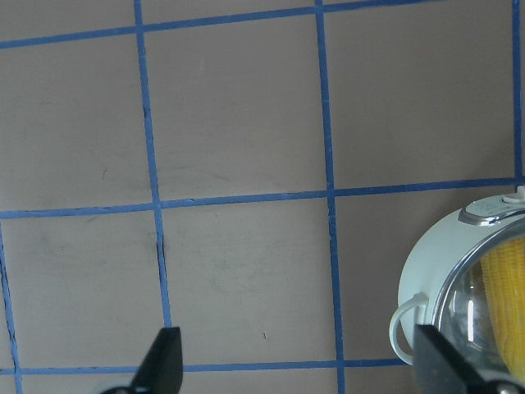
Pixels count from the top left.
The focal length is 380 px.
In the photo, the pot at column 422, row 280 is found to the right of the gripper.
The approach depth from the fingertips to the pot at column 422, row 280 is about 10 in.
